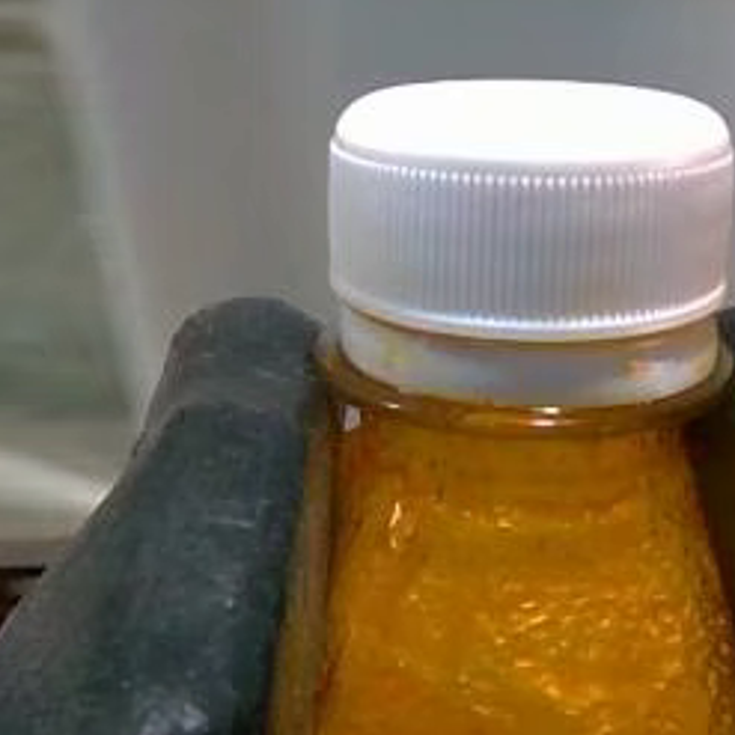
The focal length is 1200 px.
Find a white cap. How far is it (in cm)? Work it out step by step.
Location: (537, 212)
Opposite edges: (331, 211), (730, 211)
Size in the image = 730 - 331 = 399 px
Real size ≈ 2.6 cm
Distance from the camera = focal length × real size / size in the image = 1200 × 2.6 / 399 = 7.8 cm
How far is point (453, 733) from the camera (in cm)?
7.9
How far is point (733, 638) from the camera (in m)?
0.082
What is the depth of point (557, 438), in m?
0.078
